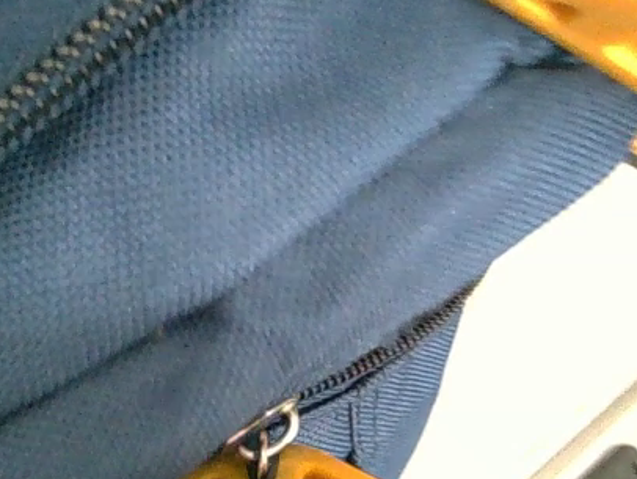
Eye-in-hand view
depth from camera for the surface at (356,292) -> 69 mm
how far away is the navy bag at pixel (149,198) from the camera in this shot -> 58 mm
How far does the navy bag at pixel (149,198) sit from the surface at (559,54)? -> 53 mm
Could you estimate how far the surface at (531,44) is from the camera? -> 76 mm
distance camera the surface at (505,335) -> 395 mm
